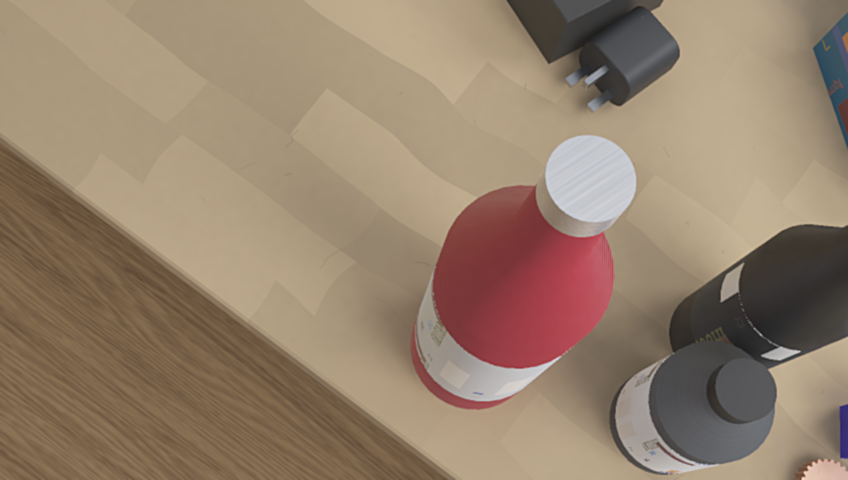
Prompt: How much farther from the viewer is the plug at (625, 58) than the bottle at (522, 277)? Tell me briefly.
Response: Something like 24.5 cm.

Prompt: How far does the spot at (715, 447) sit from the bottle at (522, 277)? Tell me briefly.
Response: 18.1 cm or so.

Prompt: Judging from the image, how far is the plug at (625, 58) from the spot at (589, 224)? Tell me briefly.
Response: It comes to 33.5 cm.

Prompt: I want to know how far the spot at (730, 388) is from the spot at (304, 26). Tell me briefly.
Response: Estimated: 35.8 cm.

